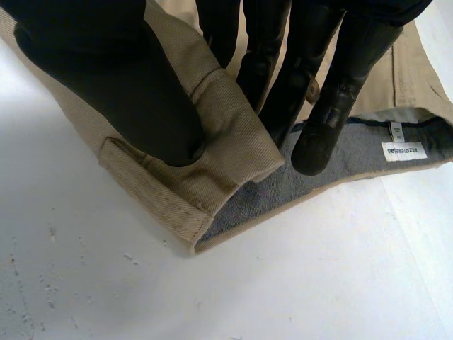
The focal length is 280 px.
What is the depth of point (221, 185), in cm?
11.9
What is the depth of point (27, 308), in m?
0.099
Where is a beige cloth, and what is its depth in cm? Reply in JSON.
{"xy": [186, 196], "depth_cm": 12.1}
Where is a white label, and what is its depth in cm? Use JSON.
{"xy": [397, 134], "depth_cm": 25.3}
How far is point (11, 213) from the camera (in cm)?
10.4
